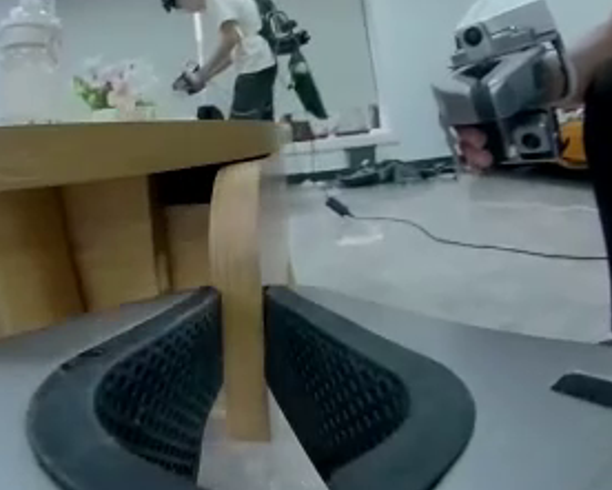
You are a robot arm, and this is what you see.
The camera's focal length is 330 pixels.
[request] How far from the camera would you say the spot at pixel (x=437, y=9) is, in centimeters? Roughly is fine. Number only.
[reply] 280
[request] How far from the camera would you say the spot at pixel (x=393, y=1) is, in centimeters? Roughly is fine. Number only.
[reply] 274
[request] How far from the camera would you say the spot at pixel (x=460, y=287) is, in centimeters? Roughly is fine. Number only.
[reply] 97
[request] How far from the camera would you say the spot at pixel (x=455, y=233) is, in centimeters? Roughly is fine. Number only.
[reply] 139
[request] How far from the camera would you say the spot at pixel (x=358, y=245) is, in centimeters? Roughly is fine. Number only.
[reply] 142
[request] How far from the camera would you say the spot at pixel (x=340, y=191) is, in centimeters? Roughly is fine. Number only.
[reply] 259
